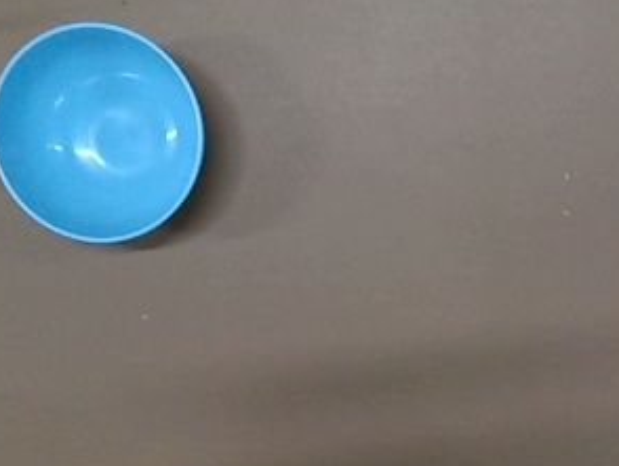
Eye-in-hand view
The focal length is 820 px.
Prompt: Depth of the blue bowl seen at column 97, row 131 from the viewer?
Response: approx. 22.7 in

Prompt: If I'm looking through this camera, how far away is point column 491, row 317?
Response: approx. 22.0 in

Prompt: Between the blue bowl seen at column 97, row 131 and point column 57, row 374, how far is it?
Response: approx. 6.9 in

Prompt: Tell me the distance from the viewpoint to point column 205, row 279.
Response: approx. 23.1 in

Prompt: Is point column 57, row 374 less than 50 in from the camera?
Response: yes

Prompt: Camera distance of point column 148, row 3?
Response: approx. 22.7 in

Prompt: How far off is point column 205, row 279 from point column 571, row 346?
Response: approx. 10.3 in

